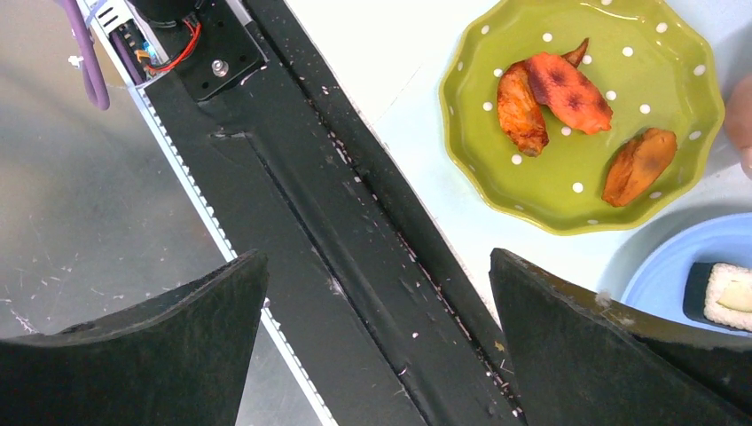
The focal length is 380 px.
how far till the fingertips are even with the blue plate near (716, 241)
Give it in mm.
Approx. 73 millimeters.
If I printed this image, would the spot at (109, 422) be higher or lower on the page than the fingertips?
The spot at (109, 422) is lower in the image.
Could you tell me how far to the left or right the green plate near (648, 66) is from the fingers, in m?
Looks like 0.204 meters to the right.
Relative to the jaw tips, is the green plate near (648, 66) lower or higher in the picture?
The green plate near (648, 66) is higher in the picture.
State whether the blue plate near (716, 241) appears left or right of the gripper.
Should be right.
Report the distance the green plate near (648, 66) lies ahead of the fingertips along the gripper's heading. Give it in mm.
187 millimeters along the approach axis.
